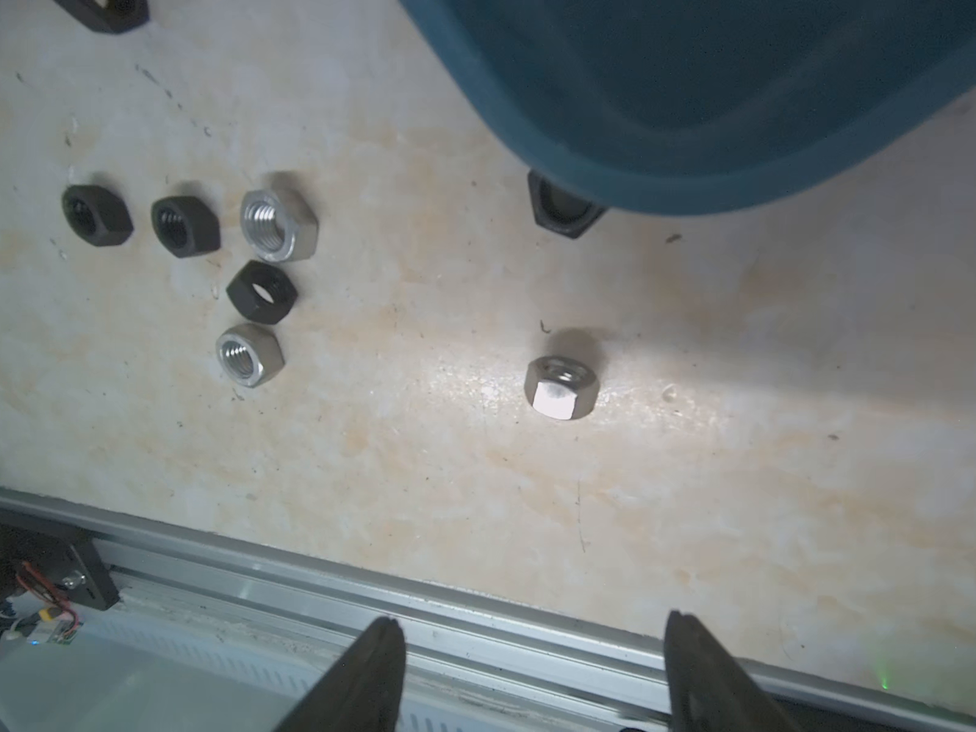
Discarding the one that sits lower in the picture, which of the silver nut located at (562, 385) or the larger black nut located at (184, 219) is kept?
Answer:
the larger black nut
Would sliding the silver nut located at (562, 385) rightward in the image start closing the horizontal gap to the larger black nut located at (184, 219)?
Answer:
no
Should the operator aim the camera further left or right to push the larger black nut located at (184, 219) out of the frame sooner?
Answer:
right
